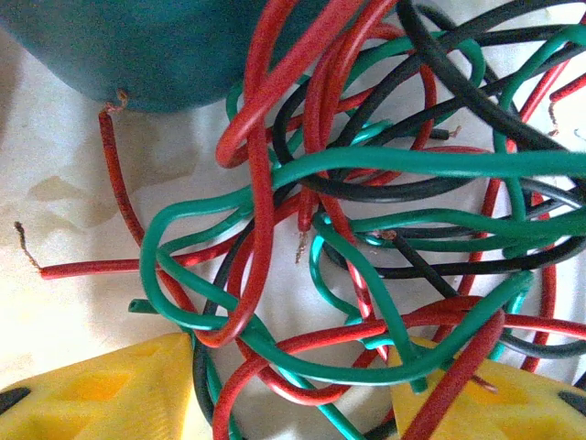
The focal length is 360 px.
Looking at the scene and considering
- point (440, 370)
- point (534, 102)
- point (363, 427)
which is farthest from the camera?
point (534, 102)

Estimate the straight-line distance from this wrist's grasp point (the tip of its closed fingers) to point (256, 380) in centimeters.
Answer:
1.2

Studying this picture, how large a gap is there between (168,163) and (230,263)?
0.127 ft

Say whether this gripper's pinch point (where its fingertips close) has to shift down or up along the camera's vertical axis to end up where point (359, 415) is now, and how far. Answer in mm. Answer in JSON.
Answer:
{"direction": "down", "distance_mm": 18}

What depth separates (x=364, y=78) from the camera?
0.386ft

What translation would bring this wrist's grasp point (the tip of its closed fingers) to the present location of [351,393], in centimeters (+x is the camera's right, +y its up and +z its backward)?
(1.7, -1.2, -0.3)

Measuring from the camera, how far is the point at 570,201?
93mm

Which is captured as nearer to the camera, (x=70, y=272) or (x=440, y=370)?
(x=440, y=370)

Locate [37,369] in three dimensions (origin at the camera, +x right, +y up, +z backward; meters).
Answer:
(-0.065, -0.038, -0.092)

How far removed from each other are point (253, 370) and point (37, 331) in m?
0.06

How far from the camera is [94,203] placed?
10.4 centimetres

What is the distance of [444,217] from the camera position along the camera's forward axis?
0.279ft

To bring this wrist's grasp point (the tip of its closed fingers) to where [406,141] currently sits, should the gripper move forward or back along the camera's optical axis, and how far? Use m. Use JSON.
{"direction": "forward", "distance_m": 0.020}

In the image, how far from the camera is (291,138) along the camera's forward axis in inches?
3.88

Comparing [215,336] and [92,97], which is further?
[92,97]

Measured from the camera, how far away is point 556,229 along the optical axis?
2.60 inches

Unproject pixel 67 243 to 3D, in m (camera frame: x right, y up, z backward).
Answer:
(-0.062, -0.006, -0.100)

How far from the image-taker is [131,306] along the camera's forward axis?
96 mm

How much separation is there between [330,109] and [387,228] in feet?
0.12

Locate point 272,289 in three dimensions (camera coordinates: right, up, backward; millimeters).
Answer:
(-4, -19, -102)

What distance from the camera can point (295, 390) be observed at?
3.24 inches

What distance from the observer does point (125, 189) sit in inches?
4.14

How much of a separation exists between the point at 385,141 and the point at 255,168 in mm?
50

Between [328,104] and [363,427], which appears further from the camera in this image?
[363,427]

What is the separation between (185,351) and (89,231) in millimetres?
45

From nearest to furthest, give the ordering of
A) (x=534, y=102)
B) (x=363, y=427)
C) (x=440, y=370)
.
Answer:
(x=440, y=370) < (x=363, y=427) < (x=534, y=102)

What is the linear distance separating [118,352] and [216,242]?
0.04 metres
